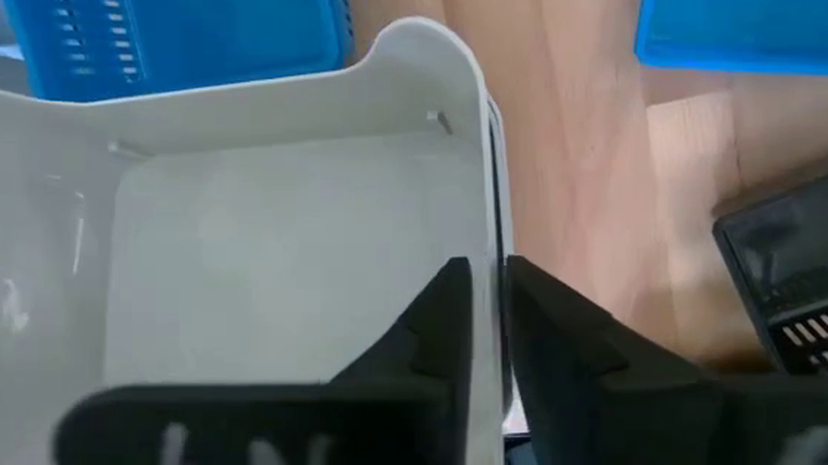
Prompt: how far left right up down to get on the blue basket at pixel (151,15)
No need to be exact. Answer in a sentence.
Response: Move 19 centimetres left and 6 centimetres up.

Prompt: Quick one: is the black basket at pixel (814,245) leftward of the tool tip? Write 1 for yes and 0 for no.
Response: 0

Prompt: How far does the TCP still need to travel forward to reach the level of the blue basket at pixel (151,15)? No need to be exact. Tell me briefly.
Response: Estimated 23 centimetres.

Prompt: Is the black basket at pixel (814,245) still farther away than 8 centimetres along the line the tool tip is pointing? Write 1 for yes and 0 for no.
Response: 1

